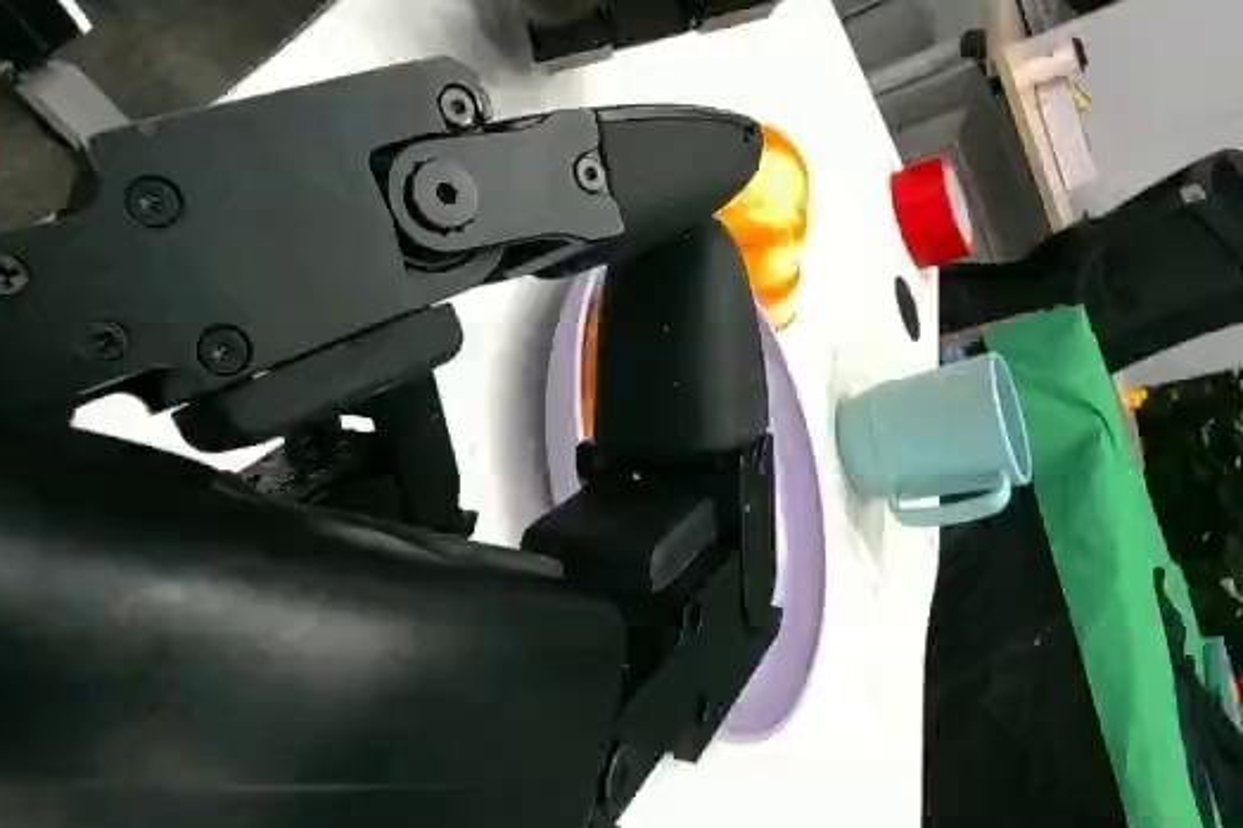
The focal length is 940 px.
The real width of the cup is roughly 114 mm.
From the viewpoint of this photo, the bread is 445 mm away.
